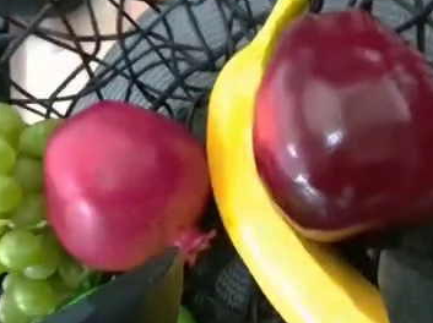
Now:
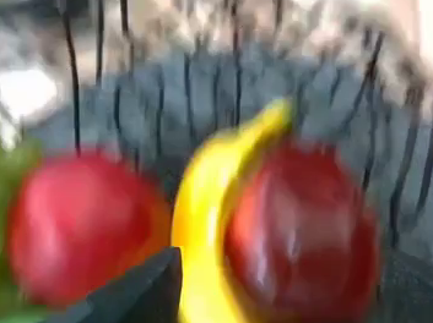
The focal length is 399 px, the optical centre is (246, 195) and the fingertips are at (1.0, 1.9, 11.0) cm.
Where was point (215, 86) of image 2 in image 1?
[220, 1]
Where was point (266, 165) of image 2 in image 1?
[279, 56]
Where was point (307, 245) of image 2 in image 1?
[351, 132]
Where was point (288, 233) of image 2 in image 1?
[324, 128]
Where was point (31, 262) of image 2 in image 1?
[68, 230]
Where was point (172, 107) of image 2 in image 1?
[182, 40]
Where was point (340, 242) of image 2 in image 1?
[395, 117]
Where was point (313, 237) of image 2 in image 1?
[358, 122]
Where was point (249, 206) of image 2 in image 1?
[269, 107]
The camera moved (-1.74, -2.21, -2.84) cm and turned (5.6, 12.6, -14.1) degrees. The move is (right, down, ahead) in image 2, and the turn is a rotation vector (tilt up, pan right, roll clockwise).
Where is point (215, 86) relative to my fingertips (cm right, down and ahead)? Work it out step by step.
In image 1: (220, 1)
Lens distortion: small
With the camera's turn undone = (220, 1) rotated by (-5.6, -12.6, 14.1) degrees = (177, 32)
Parallax in y = 32 − 86 = -54 px
Pixels from centre = 32 − 195 = -163 px
Depth = (focal length × move down − pixels from centre × move ahead) / parallax = (399 × (-2.21) − (-163) × (-2.84)) / (-54) = (-881.79 − 462.92) / (-54) = -1344.71 / (-54) = 24.9 cm
Right of the camera = (x − centre x) × depth / focal length = (215 − 246) × 24.9 / 399 = -1.9 cm
Down from the camera = (y − centre y) × depth / focal length = (86 − 195) × 24.9 / 399 = -6.8 cm
Offset = (right, down, depth) − fingertips = (-1.9, -6.8, 24.9) − (1.0, 1.9, 11.0) = (-2.9, -8.7, 13.9) cm
Between the fingers? no
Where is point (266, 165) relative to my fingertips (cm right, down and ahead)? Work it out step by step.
In image 1: (279, 56)
Lens distortion: small
With the camera's turn undone = (279, 56) rotated by (-5.6, -12.6, 14.1) degrees = (219, 100)
Parallax in y = 100 − 165 = -65 px
Pixels from centre = 100 − 195 = -95 px
Depth = (focal length × move down − pixels from centre × move ahead) / parallax = (399 × (-2.21) − (-95) × (-2.84)) / (-65) = (-881.79 − 269.8) / (-65) = -1151.59 / (-65) = 17.7 cm
Right of the camera = (x − centre x) × depth / focal length = (266 − 246) × 17.7 / 399 = 0.9 cm
Down from the camera = (y − centre y) × depth / focal length = (165 − 195) × 17.7 / 399 = -1.3 cm
Offset = (right, down, depth) − fingertips = (0.9, -1.3, 17.7) − (1.0, 1.9, 11.0) = (-0.1, -3.2, 6.7) cm
Between the fingers? no
